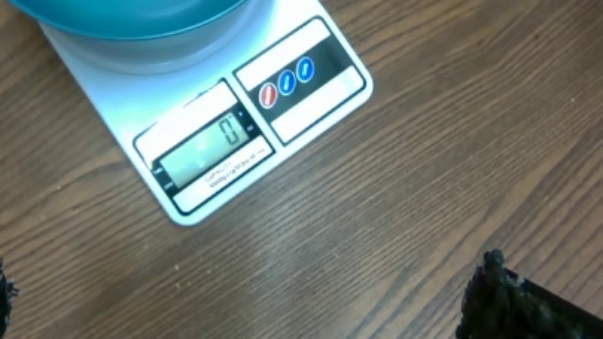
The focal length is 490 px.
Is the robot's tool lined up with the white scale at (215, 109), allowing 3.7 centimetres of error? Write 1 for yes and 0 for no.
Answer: 0
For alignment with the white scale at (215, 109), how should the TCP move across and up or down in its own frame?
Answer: left 1.8 centimetres; down 5.4 centimetres
